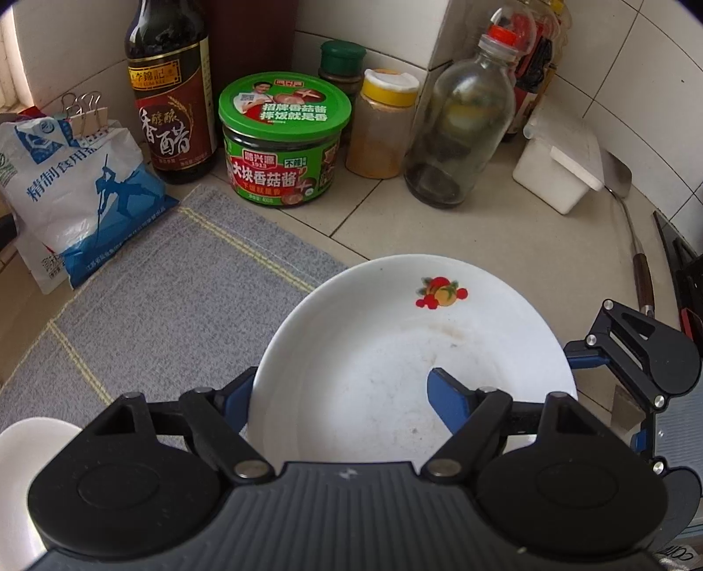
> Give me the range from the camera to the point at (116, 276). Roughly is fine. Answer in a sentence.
The z-distance from the camera to the point at (116, 276) is 20 cm.
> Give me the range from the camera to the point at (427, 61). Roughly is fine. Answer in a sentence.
The z-distance from the camera to the point at (427, 61) is 24 cm.
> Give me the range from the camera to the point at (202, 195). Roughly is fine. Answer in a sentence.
The z-distance from the camera to the point at (202, 195) is 25 cm.
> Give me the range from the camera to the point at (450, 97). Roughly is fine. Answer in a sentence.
The z-distance from the camera to the point at (450, 97) is 21 cm.
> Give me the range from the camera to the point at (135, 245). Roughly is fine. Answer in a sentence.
The z-distance from the camera to the point at (135, 245) is 22 cm.
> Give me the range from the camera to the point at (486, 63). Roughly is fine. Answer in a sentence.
The z-distance from the camera to the point at (486, 63) is 18 cm.
